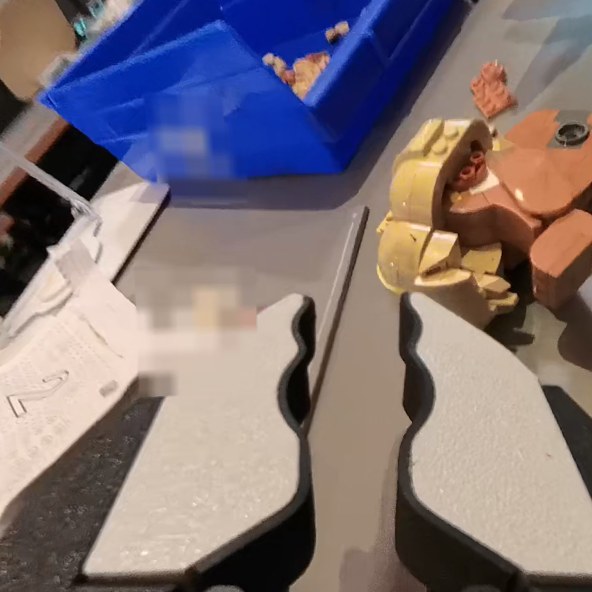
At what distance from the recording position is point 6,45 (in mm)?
1743

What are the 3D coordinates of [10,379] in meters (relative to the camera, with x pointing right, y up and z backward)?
(-0.204, -0.065, -0.385)

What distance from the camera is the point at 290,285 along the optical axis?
0.267m

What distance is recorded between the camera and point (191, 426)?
0.279 ft

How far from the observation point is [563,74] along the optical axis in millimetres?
239

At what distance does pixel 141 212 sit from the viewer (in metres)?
0.474

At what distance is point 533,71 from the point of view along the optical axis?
25.5 centimetres

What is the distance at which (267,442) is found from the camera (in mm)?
80

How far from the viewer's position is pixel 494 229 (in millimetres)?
161

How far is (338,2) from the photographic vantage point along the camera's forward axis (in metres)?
0.444
